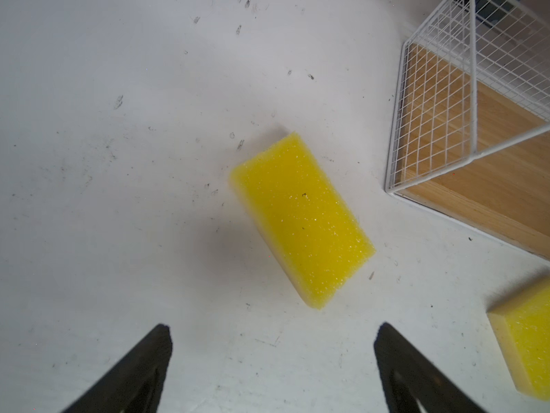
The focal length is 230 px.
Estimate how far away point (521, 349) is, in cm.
21.2
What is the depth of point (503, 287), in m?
0.247
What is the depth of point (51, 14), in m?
0.185
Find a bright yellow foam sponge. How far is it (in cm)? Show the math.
Position in the image: (317, 241)
Endpoints: (260, 153), (344, 282)
Size in pixels = sqrt((344 - 260)^2 + (282 - 153)^2) = 154 px
Actual size ≈ 11.3 cm
Depth = focal length * actual size / size in pixels = 230 * 11.3 / 154 = 16.9 cm
